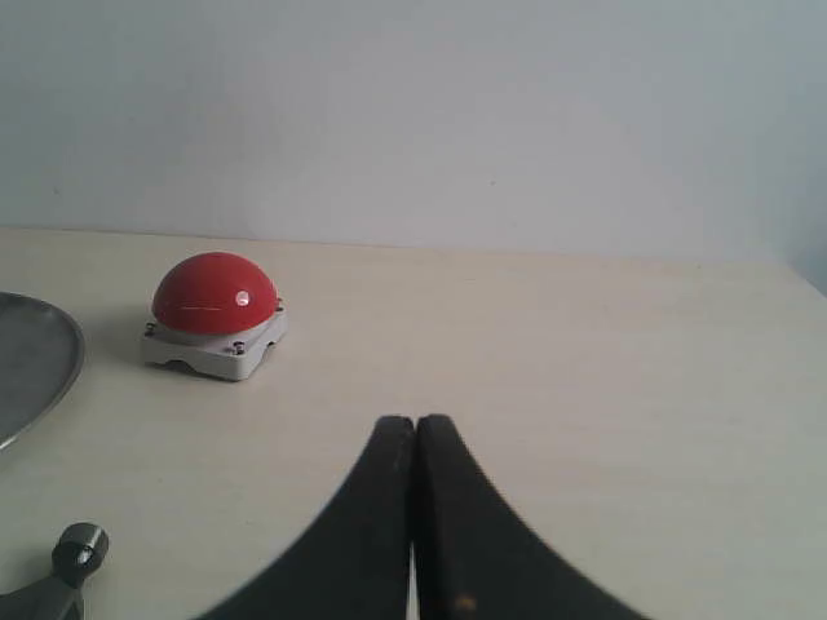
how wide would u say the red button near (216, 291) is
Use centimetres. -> 8.6 cm
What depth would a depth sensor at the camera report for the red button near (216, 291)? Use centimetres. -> 45.7 cm
